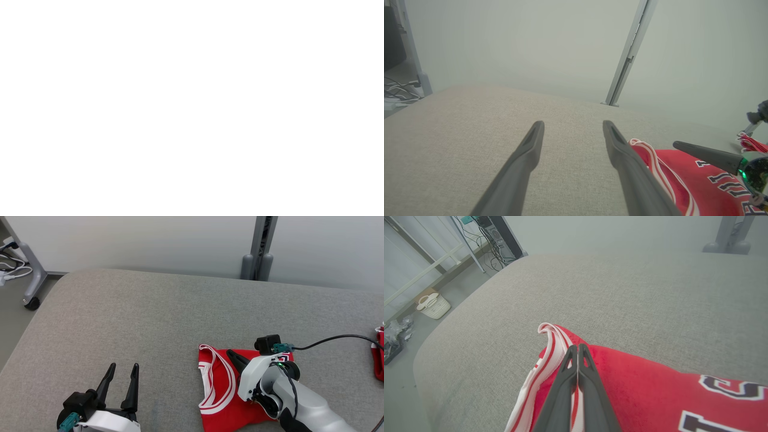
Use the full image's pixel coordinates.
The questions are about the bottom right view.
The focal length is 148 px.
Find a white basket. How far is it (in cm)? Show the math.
Pixel: (433, 304)
Endpoints: (423, 314), (442, 296)
Apparent span = sqrt((442 - 423)**2 + (314 - 296)**2) = 26 px
True span ~ 21.6 cm
Distance = focal length * true span / apparent span = 148 * 21.6 / 26 = 123.0 cm
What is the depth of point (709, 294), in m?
0.172
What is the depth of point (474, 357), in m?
0.241
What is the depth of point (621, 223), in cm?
50.9
